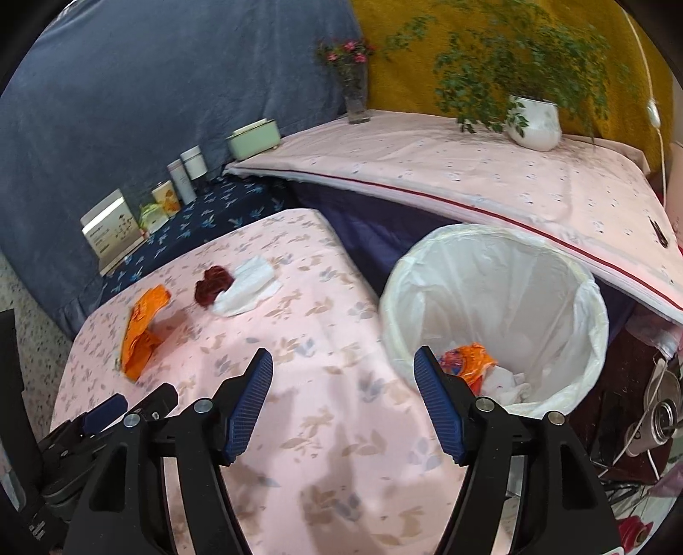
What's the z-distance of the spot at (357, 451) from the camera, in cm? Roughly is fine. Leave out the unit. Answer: 17
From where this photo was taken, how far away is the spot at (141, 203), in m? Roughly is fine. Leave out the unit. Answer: 0.78
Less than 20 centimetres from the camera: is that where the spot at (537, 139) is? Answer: No.
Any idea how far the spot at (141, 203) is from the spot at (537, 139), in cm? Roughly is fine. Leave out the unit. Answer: 132
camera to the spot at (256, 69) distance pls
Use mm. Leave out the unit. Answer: 779
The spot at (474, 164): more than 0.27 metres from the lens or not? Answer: Yes.
